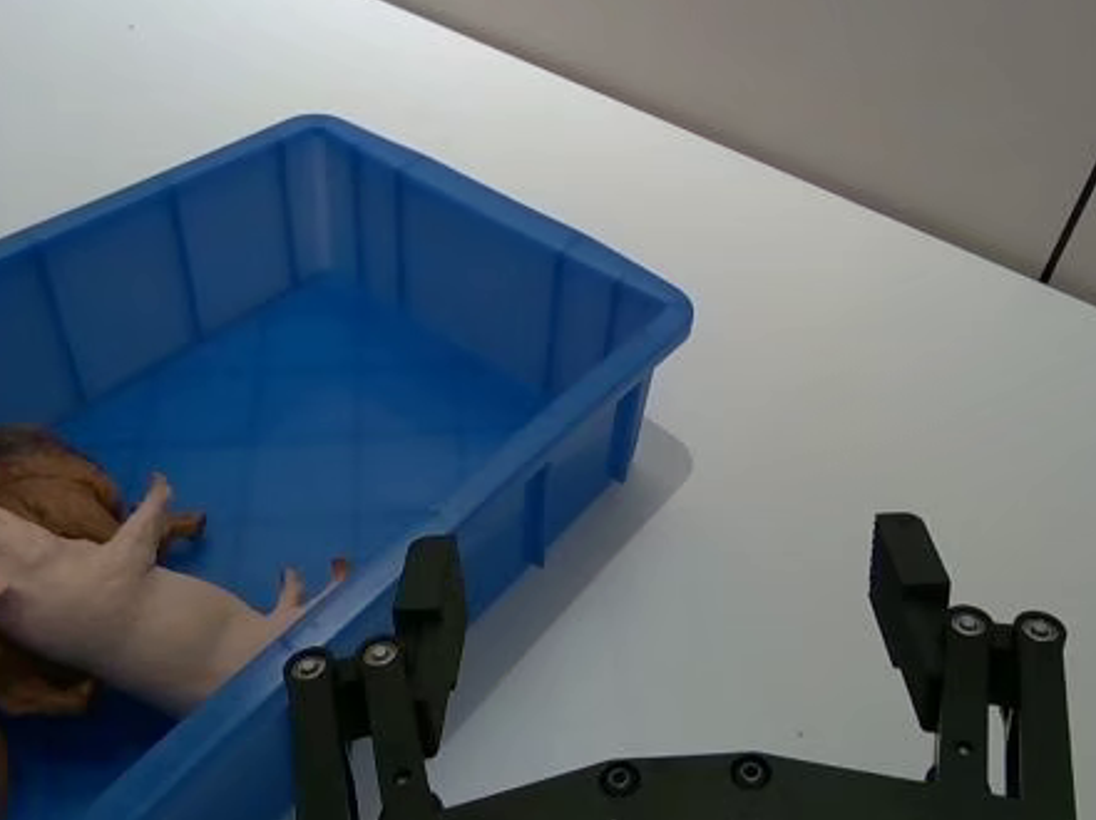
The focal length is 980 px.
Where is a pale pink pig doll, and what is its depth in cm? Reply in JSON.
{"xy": [93, 607], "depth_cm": 23.0}
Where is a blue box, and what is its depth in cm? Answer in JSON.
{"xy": [359, 354], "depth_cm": 37.3}
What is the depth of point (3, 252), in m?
0.288
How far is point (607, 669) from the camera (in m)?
0.288
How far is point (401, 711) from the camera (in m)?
0.134
